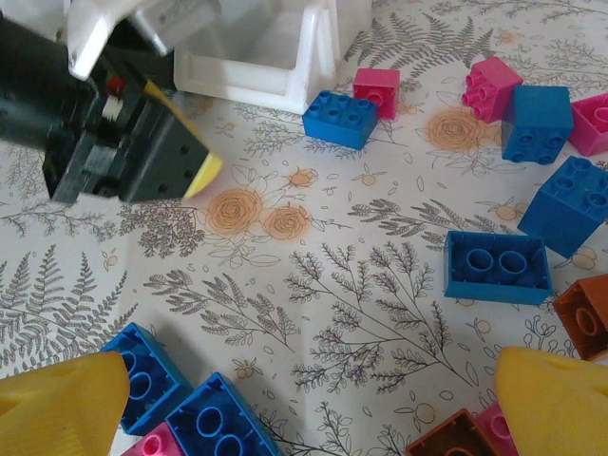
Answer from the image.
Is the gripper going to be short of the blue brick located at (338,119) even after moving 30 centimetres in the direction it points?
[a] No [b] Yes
a
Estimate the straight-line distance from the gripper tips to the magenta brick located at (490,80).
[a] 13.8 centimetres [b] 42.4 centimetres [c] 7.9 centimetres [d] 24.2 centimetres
d
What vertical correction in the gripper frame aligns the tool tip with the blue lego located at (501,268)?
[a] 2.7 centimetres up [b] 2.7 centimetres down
b
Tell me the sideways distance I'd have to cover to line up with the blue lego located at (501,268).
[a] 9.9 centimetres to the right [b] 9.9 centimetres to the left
a
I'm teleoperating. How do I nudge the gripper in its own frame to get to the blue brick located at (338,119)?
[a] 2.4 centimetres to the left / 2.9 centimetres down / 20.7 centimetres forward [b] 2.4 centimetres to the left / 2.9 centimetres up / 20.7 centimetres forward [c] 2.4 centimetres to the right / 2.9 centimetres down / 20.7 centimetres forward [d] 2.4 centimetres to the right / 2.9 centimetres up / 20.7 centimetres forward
d
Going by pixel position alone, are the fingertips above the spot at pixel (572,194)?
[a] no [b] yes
a
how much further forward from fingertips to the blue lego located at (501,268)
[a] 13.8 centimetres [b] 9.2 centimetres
b
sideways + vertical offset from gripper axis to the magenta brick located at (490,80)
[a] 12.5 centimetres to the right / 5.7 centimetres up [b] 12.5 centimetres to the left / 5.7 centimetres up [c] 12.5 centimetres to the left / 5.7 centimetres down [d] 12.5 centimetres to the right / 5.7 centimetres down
a
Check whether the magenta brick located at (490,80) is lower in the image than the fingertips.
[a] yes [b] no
b
